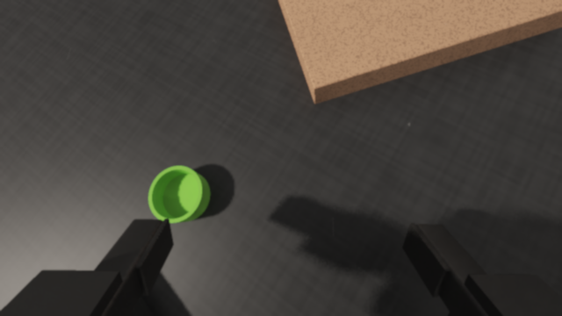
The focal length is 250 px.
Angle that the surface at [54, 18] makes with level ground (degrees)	0
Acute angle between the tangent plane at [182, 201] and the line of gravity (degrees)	90
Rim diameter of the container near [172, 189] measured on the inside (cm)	3.0
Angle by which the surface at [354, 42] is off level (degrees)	0
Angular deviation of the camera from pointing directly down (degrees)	18
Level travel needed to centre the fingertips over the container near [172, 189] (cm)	7.6
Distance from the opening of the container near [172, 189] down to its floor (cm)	1.0
